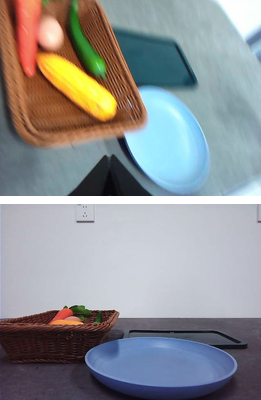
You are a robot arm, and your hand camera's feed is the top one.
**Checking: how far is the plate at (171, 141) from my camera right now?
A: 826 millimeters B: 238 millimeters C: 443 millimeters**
C

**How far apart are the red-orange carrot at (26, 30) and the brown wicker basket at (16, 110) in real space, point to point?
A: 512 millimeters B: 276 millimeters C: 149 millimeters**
C

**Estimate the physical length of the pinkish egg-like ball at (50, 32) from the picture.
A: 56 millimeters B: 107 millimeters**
A

